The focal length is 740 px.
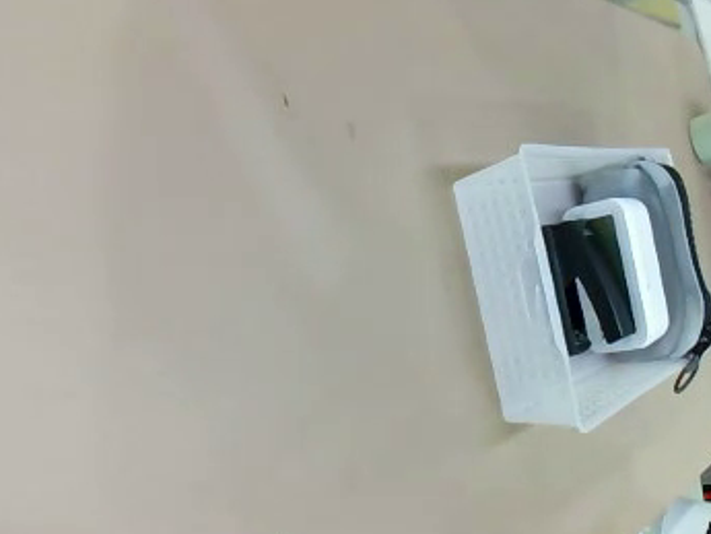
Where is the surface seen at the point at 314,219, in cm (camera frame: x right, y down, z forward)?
(-2.7, -3.0, 47.3)

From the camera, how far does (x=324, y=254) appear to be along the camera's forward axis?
472mm

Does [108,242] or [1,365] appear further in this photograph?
[108,242]

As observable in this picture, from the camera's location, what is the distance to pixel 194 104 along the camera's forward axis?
42.6cm

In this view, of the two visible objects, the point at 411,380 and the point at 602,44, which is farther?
the point at 602,44

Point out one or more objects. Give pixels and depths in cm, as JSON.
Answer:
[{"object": "white basket", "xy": [508, 304], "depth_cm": 54.5}]

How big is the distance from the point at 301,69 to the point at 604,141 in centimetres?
41.1

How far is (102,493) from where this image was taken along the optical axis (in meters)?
0.342

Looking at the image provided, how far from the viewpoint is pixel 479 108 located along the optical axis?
0.618m

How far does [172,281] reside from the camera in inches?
15.55

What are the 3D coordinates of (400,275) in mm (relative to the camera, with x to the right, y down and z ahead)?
(31, 5, 516)

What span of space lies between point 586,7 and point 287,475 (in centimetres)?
64.9

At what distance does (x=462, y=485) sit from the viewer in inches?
20.33

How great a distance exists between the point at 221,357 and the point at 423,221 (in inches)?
7.94

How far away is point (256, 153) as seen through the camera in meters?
0.450

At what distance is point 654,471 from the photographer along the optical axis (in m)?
0.721

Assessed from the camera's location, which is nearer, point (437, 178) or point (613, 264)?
point (437, 178)

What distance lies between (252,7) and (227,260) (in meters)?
0.172
